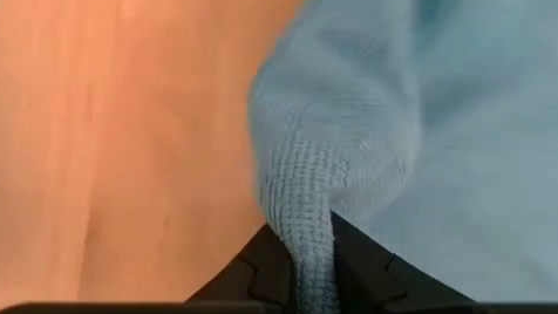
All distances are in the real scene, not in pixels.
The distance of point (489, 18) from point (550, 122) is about 50 millimetres.
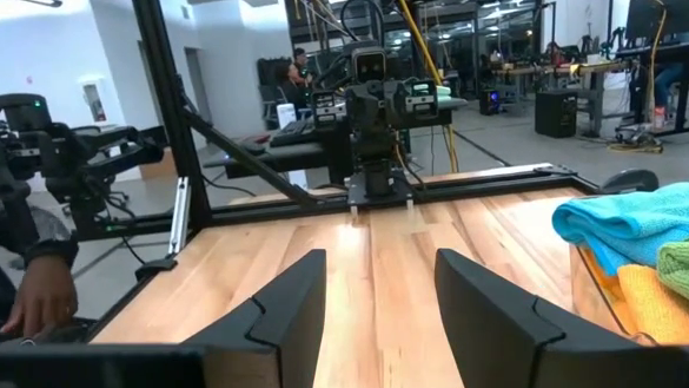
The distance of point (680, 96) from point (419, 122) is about 4711 millimetres.
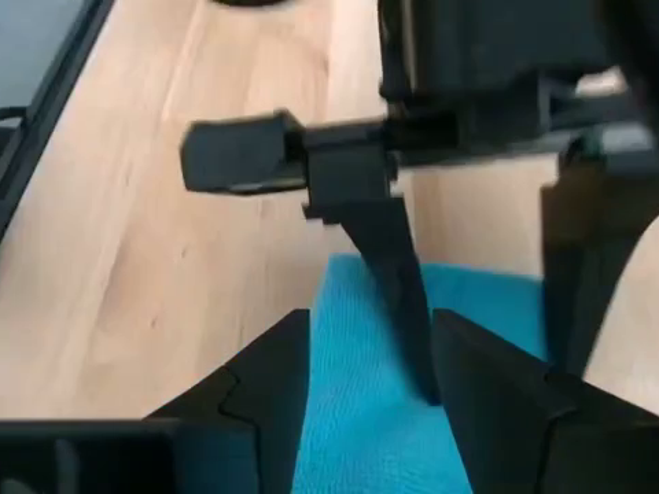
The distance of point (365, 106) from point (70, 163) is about 164 millimetres.
